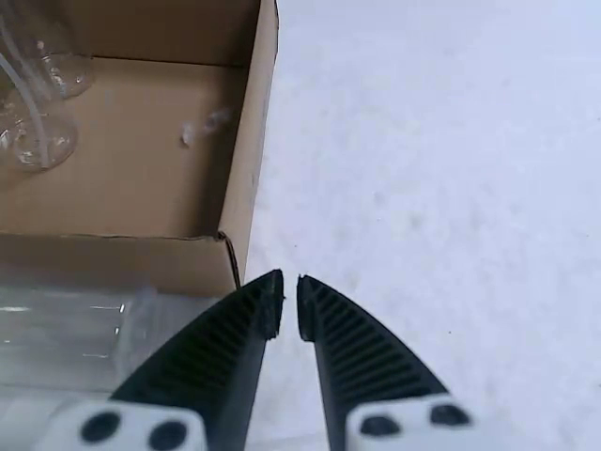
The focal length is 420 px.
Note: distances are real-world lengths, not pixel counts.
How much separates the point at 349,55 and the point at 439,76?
56mm

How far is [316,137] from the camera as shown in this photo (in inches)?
9.00

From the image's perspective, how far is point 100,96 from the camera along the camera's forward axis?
230mm

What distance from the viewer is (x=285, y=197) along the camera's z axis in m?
0.208

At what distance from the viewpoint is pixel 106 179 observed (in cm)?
20.5

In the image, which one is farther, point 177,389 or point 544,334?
point 544,334

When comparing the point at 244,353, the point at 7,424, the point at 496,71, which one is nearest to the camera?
the point at 244,353

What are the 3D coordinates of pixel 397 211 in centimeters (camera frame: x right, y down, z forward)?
(4.4, -0.7, 20.9)

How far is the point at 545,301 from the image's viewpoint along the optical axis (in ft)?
0.627

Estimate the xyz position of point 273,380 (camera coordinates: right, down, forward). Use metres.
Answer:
(-0.014, 0.060, 0.165)

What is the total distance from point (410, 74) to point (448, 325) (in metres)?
0.155

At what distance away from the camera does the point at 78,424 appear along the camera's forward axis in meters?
0.072

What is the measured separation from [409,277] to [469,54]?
0.545 feet

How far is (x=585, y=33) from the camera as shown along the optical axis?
29.4cm

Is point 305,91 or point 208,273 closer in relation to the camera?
point 208,273

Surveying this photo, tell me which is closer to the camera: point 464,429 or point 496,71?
point 464,429

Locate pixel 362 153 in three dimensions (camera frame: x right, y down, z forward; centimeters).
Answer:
(2.9, -3.8, 22.6)

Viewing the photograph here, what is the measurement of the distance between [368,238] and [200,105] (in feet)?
0.388

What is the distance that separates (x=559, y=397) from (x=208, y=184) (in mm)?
179

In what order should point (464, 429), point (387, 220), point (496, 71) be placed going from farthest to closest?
point (496, 71) > point (387, 220) > point (464, 429)

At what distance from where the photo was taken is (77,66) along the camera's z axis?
23.6cm

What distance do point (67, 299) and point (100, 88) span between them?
122 millimetres

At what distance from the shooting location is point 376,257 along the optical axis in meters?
0.195
